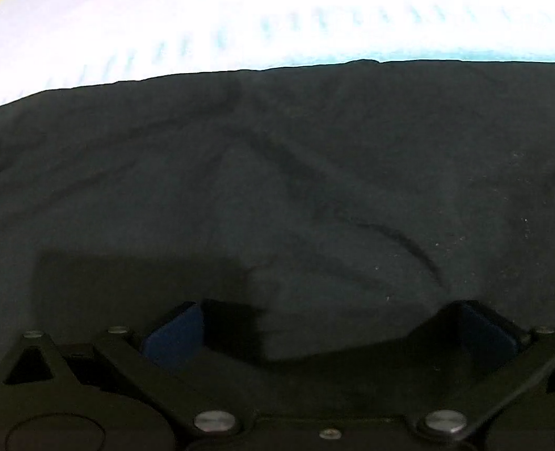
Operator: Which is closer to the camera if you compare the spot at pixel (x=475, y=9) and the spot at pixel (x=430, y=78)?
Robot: The spot at pixel (x=430, y=78).
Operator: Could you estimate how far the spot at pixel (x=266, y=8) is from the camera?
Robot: ~9.2 inches.
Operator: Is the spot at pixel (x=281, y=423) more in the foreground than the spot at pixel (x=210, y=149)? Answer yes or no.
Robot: Yes.
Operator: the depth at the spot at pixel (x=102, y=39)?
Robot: ~10.0 inches.
